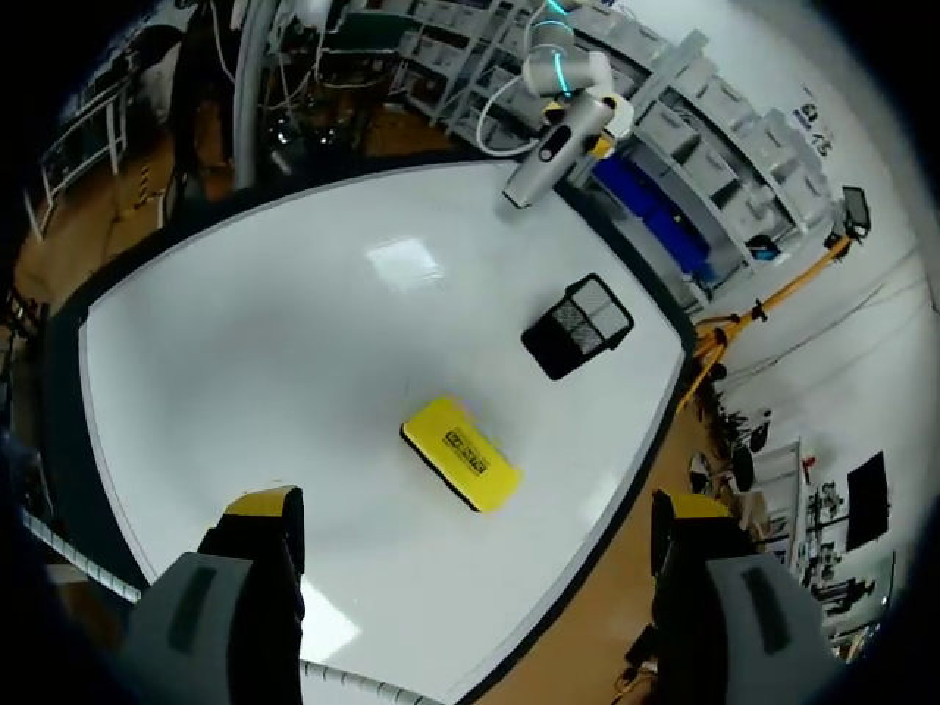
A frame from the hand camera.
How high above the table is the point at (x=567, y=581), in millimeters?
0
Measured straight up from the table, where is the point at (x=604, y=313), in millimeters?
76
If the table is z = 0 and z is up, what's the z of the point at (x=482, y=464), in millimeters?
26
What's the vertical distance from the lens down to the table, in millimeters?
275
